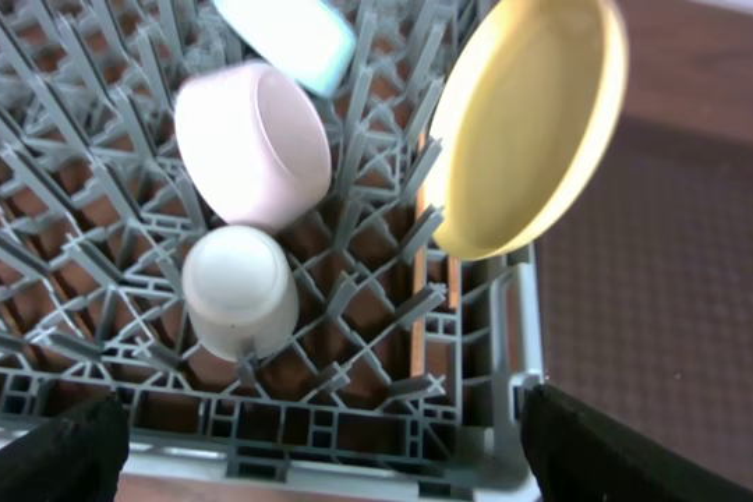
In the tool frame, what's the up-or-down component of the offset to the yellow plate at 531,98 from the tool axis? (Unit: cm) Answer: 3.2cm up
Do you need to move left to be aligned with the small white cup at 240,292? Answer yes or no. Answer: yes
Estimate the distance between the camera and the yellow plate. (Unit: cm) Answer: 30.1cm
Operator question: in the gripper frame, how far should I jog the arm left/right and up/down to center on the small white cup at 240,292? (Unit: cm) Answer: 4.2cm left, then 5.3cm down
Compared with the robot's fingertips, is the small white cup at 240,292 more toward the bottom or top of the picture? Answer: top
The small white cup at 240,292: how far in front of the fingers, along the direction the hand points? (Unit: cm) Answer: 13.5cm
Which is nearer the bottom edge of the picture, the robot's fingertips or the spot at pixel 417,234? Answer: the robot's fingertips
